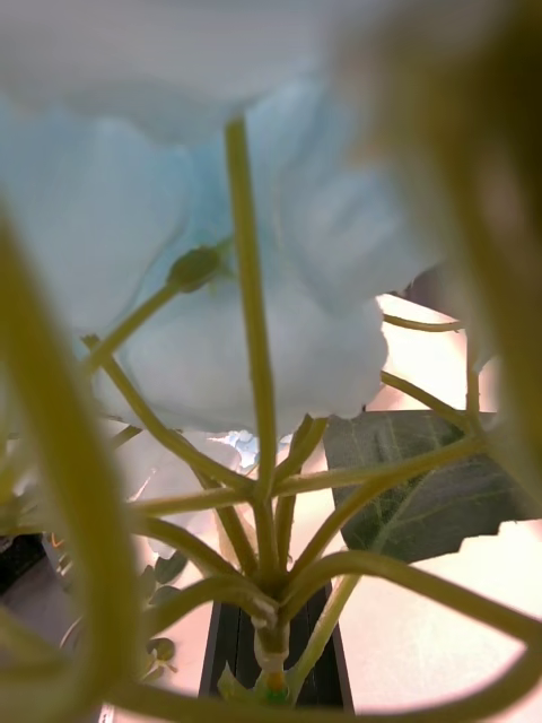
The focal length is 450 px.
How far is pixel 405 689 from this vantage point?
0.403 metres

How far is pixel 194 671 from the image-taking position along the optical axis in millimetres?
528

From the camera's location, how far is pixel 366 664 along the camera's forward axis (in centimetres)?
43.5

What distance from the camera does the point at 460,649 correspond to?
404 millimetres

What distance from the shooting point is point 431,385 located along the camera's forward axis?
67.6cm

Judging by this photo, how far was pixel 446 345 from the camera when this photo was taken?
72.7 centimetres

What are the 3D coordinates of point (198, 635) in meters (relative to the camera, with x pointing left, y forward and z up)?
(0.086, 0.565, -0.350)

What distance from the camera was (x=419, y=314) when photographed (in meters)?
0.826

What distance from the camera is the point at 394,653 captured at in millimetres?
430

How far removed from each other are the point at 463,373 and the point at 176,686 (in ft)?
1.850

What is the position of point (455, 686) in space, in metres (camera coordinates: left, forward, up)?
(-0.168, 0.386, -0.285)

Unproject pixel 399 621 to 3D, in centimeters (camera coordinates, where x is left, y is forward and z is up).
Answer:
(-13.7, 44.9, -26.5)

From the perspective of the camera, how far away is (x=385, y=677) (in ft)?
1.376
